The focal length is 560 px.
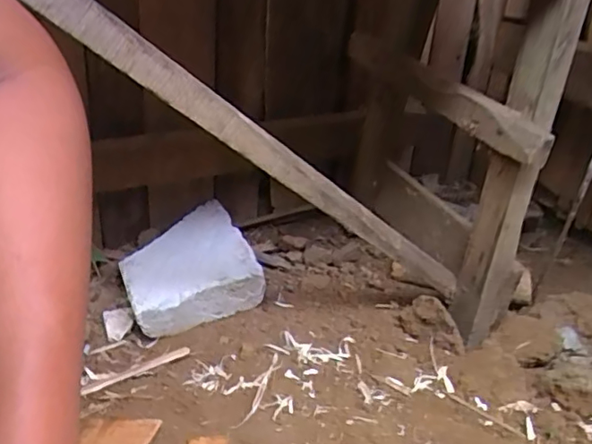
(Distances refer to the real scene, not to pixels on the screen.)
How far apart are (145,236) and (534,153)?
67.2cm

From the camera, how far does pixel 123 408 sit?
0.67 metres

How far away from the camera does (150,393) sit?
69.4cm

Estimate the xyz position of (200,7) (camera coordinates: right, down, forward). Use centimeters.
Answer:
(-16.8, -37.7, 98.4)

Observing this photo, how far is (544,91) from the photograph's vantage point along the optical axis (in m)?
0.65

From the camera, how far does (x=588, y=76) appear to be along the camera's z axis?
0.88 meters

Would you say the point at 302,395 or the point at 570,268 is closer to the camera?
the point at 302,395

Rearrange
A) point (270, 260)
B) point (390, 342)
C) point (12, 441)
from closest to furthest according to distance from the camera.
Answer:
1. point (12, 441)
2. point (390, 342)
3. point (270, 260)

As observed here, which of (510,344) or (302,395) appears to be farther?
(510,344)

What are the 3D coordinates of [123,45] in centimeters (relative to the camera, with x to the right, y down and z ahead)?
(-14.5, -14.8, 46.7)

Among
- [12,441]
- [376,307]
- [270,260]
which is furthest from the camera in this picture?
[270,260]

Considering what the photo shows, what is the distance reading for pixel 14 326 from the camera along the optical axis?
0.871 ft

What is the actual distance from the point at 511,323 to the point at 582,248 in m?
0.33

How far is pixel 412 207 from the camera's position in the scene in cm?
93.7

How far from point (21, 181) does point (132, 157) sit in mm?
659

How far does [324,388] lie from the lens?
72.8cm

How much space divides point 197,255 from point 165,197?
0.459 feet

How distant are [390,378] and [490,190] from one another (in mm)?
279

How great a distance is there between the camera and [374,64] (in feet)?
2.87

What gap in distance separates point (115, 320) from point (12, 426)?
24.08 inches

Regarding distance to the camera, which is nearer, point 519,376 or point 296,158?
point 296,158

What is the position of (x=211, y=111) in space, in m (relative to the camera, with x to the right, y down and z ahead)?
(-0.080, -0.105, 0.535)

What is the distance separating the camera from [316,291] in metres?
0.94
